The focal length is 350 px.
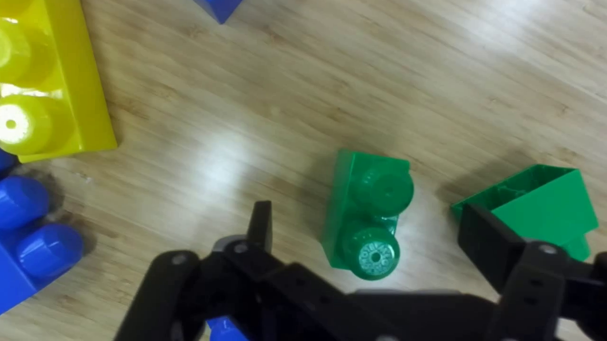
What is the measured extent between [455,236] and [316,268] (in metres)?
0.094

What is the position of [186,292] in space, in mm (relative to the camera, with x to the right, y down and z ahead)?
(-32, 33, 94)

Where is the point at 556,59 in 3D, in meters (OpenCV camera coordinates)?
(0.159, -0.071, 0.218)

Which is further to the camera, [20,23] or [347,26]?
[347,26]

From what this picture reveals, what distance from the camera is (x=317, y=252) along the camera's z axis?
0.221 meters

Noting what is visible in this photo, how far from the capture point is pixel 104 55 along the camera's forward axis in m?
0.196

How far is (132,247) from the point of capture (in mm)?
211

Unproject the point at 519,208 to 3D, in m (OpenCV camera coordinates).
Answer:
(0.119, 0.020, 0.192)

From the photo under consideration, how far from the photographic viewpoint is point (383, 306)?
8.9 cm

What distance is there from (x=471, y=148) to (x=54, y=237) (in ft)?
0.805

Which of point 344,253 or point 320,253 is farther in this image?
point 320,253

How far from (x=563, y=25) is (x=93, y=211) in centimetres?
30.8

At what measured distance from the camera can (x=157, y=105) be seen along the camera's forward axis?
0.663 feet

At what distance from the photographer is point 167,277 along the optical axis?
0.099 m

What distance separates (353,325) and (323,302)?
0.038 feet

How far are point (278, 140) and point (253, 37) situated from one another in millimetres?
61

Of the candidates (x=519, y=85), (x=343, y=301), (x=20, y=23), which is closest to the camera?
(x=343, y=301)

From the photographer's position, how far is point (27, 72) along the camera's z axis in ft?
0.490

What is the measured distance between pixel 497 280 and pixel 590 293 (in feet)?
0.090

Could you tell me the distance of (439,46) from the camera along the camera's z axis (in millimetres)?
211

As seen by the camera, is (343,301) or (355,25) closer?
(343,301)

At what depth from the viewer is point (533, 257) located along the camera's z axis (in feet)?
0.359

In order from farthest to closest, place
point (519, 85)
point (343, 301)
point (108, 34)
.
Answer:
point (519, 85), point (108, 34), point (343, 301)
